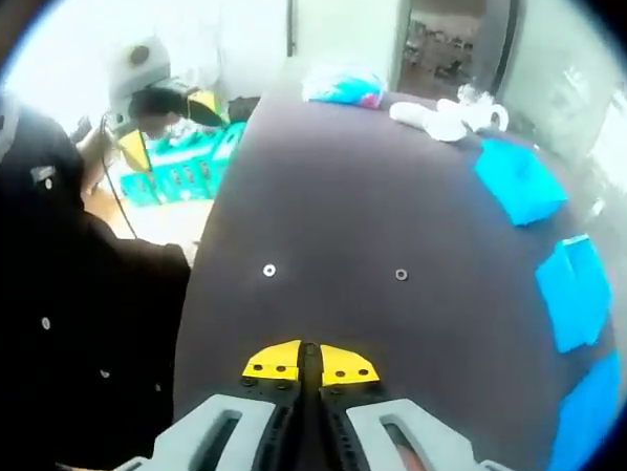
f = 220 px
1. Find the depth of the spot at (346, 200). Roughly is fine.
21 centimeters
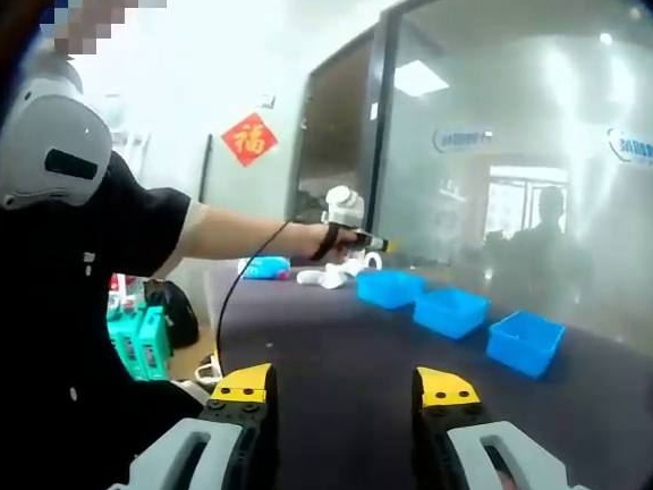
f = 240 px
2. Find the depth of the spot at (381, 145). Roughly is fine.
103 centimeters
